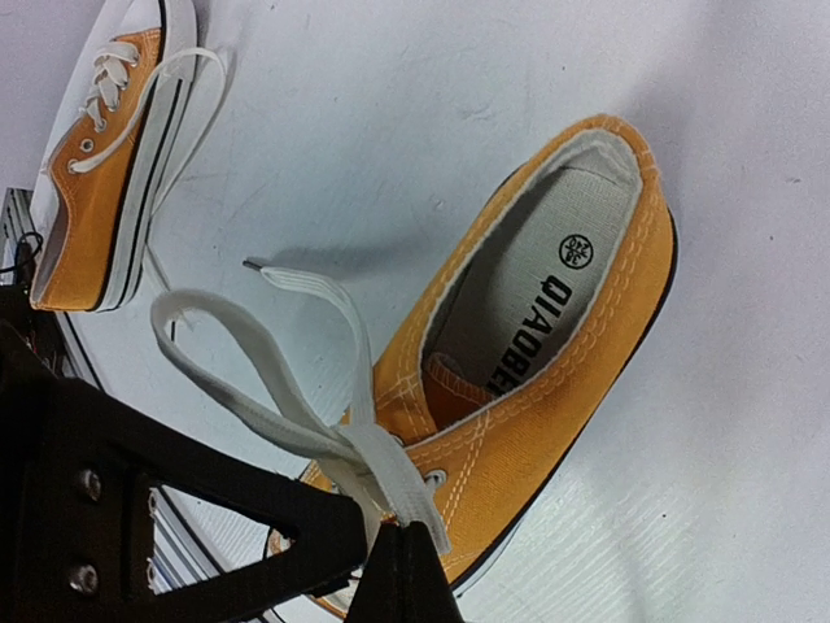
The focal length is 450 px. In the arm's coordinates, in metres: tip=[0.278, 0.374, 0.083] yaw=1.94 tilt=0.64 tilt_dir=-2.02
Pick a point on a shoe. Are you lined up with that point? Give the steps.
Shoe: at (523, 331)
Where the gripper would land, going straight down: (468, 482)
Offset right in the picture ~ 0.008 m
Offset up in the picture ~ 0.044 m
Picture right, in the arm's axes = (cos(yaw), sin(yaw)) = (cos(1.94), sin(1.94)) = (-0.361, 0.933)
Picture up, in the arm's axes = (-sin(yaw), cos(yaw)) = (-0.933, -0.361)
Move = offset right * picture right + offset up * picture up = 0.008 * (-0.361, 0.933) + 0.044 * (-0.933, -0.361) = (-0.044, -0.008) m
Target = tip + move = (0.278, 0.374) + (-0.044, -0.008) = (0.234, 0.366) m
Length of the move = sqrt((-0.044)**2 + (-0.008)**2) = 0.045 m
Lined up (within 0.02 m)? 0.045 >= 0.02, so no
